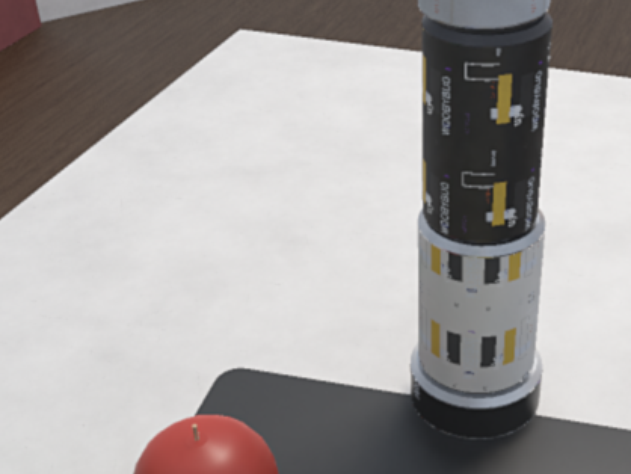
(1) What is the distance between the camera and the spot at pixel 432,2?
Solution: Roughly 18.9 in.
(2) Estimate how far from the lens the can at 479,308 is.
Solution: Roughly 22.1 in.
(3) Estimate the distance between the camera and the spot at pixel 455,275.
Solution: Roughly 21.8 in.
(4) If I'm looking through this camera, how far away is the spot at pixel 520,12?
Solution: Roughly 18.5 in.
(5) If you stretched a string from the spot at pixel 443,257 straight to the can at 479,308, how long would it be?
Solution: Roughly 1.5 in.
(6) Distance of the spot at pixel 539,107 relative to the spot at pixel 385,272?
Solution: Roughly 11.6 in.
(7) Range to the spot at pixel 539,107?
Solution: Roughly 19.9 in.
